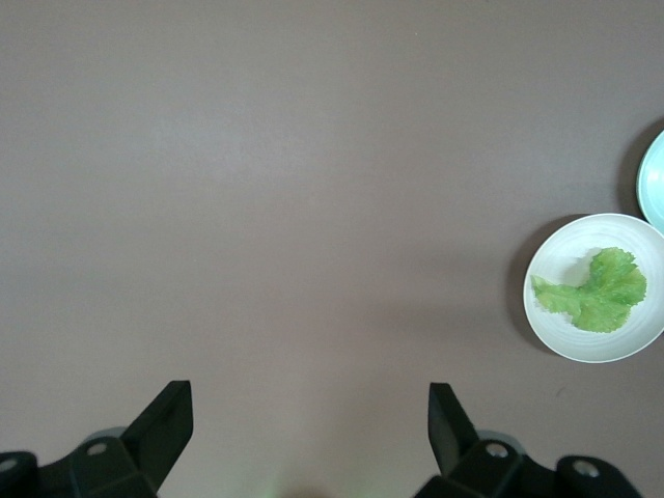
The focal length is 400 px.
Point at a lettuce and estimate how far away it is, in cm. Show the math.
Position in the image: (598, 305)
Opposite edges: (551, 311), (643, 276)
Size in pixels = sqrt((643 - 551)**2 + (311 - 276)**2) = 98 px
Physical size ~ 14.2 cm
Distance from the camera = focal length * physical size / size in pixels = 400 * 14.2 / 98 = 58.0 cm
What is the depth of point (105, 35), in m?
0.590
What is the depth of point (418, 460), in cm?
66.7
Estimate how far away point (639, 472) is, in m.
0.652
